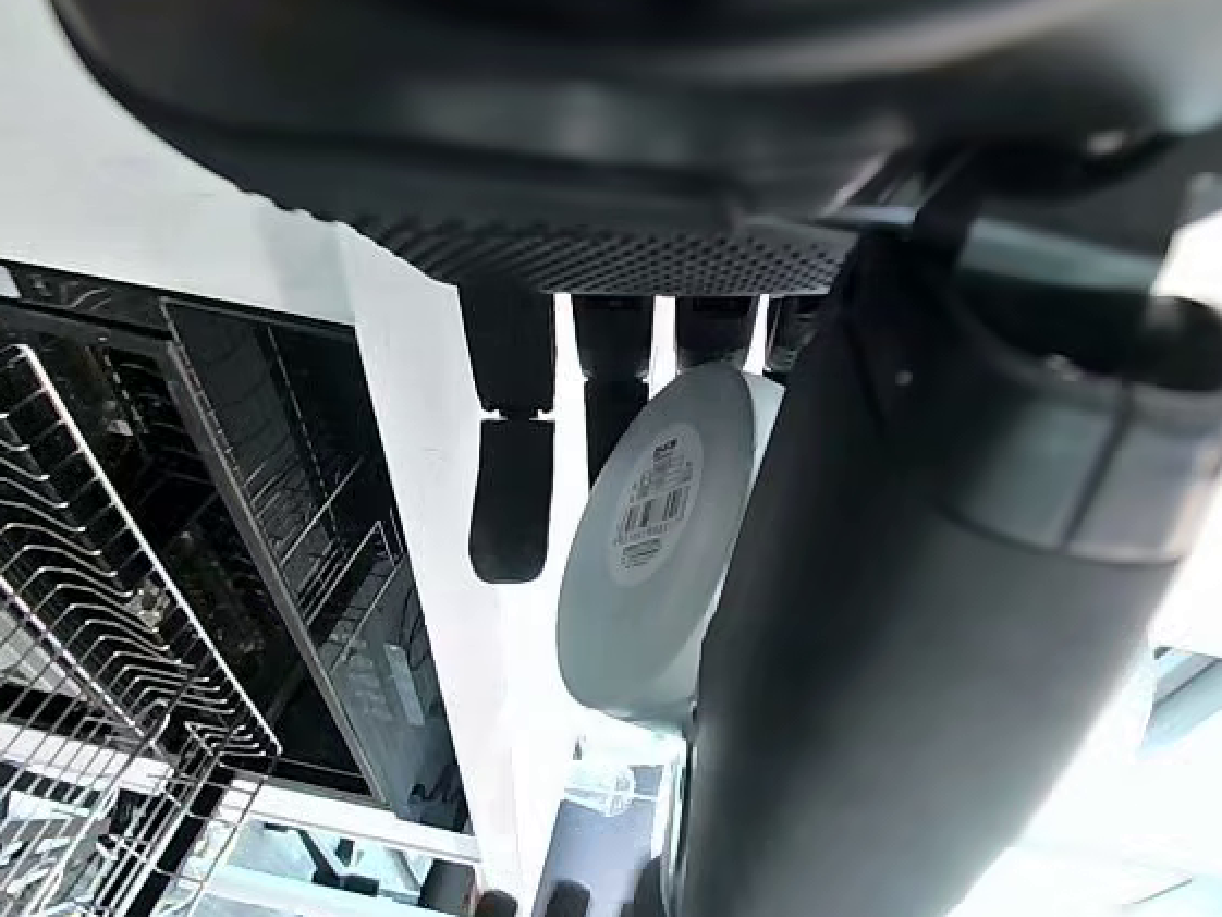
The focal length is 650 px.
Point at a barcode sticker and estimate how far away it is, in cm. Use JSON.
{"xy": [661, 493], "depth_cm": 11.4}
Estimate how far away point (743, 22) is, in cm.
3.8
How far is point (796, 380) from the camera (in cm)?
6.0
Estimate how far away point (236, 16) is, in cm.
3.9
